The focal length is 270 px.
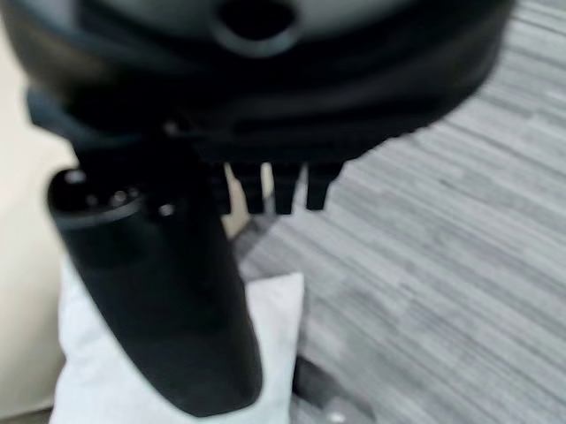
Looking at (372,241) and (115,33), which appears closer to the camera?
(115,33)

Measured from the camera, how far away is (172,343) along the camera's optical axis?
0.080 metres

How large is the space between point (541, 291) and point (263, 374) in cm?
68.3

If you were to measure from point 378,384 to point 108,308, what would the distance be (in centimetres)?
57.7

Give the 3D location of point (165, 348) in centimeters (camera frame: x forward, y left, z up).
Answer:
(8.1, 3.6, -3.9)

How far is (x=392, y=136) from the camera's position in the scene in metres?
0.064

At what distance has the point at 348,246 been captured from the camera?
62.3 cm

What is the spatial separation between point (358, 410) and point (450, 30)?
61.0 centimetres

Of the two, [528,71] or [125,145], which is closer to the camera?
[125,145]

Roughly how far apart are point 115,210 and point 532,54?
1.075m

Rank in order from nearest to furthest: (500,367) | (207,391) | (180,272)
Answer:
1. (180,272)
2. (207,391)
3. (500,367)

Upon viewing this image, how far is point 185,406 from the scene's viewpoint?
10.0 cm

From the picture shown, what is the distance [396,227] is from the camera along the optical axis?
62.4cm

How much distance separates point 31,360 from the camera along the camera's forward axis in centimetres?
32.9

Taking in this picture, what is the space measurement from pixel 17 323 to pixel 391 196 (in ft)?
2.284

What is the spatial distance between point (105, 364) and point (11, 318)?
116 millimetres

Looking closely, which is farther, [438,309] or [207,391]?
[438,309]

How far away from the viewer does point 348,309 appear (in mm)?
571

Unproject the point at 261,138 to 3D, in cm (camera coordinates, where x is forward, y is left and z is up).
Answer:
(6.2, 0.5, 2.0)

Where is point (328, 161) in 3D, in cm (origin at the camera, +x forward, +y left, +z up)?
(7.6, -1.3, 1.8)

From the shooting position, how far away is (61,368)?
371 mm

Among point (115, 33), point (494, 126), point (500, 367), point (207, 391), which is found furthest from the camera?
point (494, 126)

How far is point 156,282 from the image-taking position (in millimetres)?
68
